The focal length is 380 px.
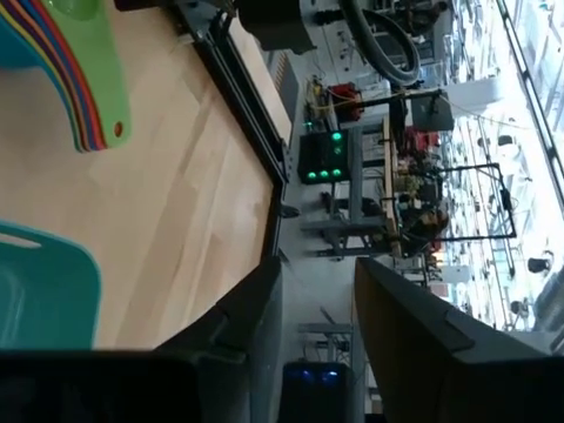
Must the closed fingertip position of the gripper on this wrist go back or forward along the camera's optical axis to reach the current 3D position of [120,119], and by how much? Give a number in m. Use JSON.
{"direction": "forward", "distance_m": 0.154}

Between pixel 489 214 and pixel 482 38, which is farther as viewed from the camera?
pixel 482 38

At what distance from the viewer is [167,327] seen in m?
0.386

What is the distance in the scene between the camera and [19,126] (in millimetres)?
258

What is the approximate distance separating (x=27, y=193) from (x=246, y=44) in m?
0.468

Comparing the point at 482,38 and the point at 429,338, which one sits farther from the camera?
the point at 482,38

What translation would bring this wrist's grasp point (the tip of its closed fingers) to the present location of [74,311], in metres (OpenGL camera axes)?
(-0.141, -0.045, -0.127)

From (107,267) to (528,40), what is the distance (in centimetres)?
564.0

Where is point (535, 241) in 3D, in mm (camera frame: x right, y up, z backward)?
(2745, -323, -4088)

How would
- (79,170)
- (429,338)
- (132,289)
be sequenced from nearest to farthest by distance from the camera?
(429,338), (79,170), (132,289)

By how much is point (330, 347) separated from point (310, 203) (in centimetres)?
137.4

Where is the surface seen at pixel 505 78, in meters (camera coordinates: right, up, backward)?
(2.666, 1.591, -4.480)

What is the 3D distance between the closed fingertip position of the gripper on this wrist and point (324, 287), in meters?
4.075

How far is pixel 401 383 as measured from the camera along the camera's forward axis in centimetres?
7.6

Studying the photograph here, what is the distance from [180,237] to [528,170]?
4781 mm

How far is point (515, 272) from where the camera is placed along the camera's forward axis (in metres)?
4.107

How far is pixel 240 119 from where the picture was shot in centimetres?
57.6

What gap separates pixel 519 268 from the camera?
410.2 centimetres

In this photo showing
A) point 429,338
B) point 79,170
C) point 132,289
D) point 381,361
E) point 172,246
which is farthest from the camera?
point 172,246

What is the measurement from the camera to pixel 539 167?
4.186 m

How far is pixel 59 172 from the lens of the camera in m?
0.285

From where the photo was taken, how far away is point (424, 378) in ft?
0.218

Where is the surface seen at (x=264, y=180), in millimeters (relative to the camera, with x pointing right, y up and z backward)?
(-30, 55, -663)

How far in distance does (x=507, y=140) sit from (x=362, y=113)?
5.530 ft

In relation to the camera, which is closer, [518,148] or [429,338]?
[429,338]

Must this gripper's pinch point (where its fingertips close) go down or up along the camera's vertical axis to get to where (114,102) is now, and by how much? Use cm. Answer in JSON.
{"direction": "up", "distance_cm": 9.2}

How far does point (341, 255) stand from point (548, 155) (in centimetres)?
253.9
